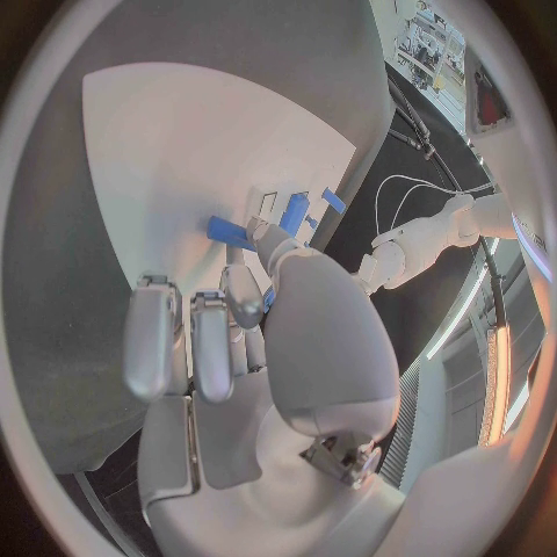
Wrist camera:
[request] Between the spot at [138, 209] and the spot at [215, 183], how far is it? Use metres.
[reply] ~0.05m
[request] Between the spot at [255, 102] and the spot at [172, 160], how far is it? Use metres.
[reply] ~0.06m
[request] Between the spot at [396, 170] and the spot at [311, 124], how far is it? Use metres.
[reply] ~0.66m
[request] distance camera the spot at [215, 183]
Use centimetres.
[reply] Approximately 10cm.
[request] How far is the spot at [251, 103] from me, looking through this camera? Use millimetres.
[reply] It's 78mm away.
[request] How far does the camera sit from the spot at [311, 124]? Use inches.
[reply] It's roughly 5in from the lens.
